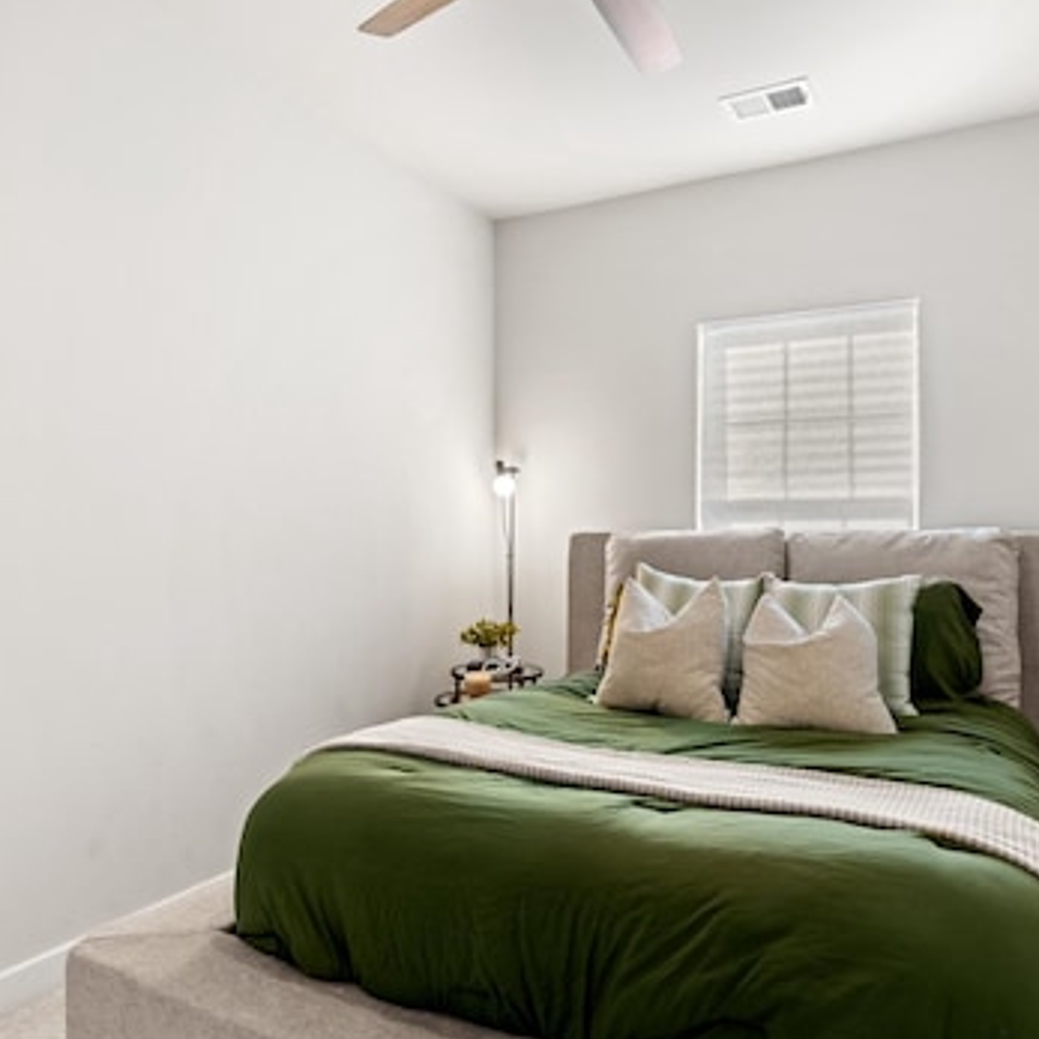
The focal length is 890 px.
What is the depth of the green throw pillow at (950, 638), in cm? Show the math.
Opposite edges: (946, 580), (945, 701)
Actual span ~ 35.9 cm
Apparent span = sqrt((946 - 945)**2 + (701 - 580)**2) = 121 px
Distance from the camera = focal length * actual span / apparent span = 890 * 35.9 / 121 = 264.1 cm
